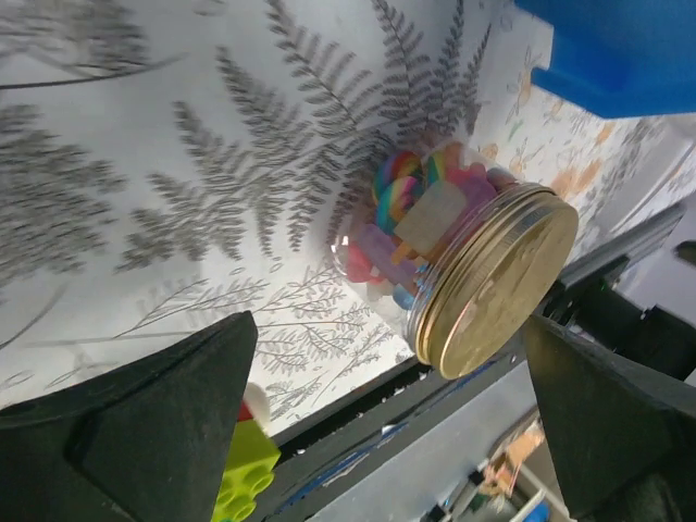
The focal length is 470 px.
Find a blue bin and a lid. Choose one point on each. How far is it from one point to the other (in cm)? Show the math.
Blue bin: at (651, 57), depth ≈ 14.4 cm
Lid: at (479, 298), depth ≈ 16.1 cm
Gap across the image ≈ 9.2 cm
Depth gap = 16.1 - 14.4 = 1.7 cm
Distance = sqrt(gap across the image^2 + depth gap^2) = sqrt(9.2^2 + 1.7^2) = 9.4 cm
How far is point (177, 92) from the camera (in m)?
0.119
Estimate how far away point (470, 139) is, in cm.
22.1
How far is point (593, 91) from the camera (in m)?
0.163
